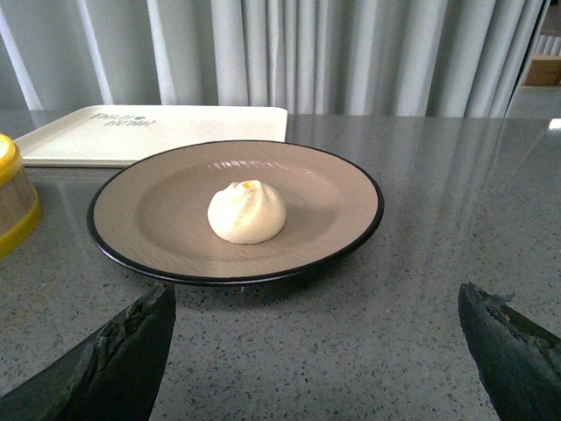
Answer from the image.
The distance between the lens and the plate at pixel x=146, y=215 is 28.1 centimeters.
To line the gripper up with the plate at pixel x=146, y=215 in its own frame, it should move 11.7 centimeters to the left and 7.2 centimeters down.
